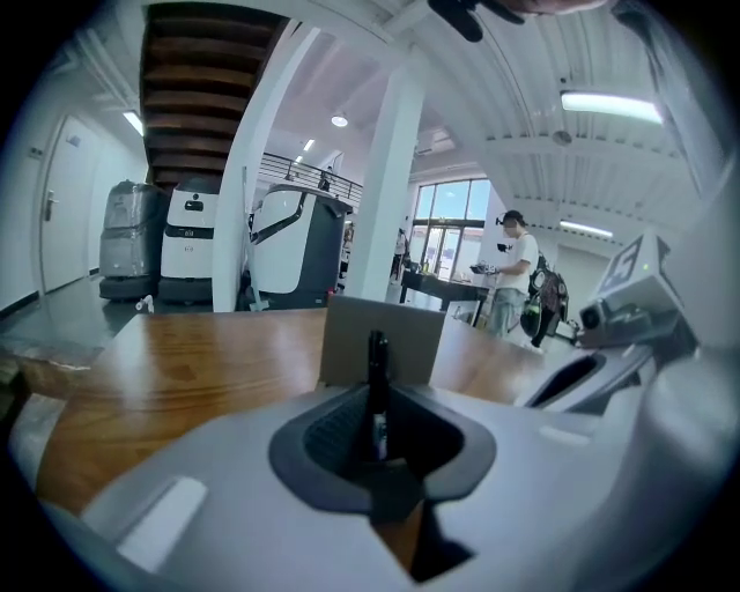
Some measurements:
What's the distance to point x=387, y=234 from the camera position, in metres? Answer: 1.091 m
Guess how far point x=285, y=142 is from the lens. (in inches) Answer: 176.8 in
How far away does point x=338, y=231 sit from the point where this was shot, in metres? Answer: 1.317 m
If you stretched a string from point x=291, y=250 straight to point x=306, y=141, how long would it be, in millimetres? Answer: 6531 mm
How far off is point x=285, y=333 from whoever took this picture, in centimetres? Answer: 35.1 cm
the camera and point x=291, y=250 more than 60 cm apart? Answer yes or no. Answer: Yes
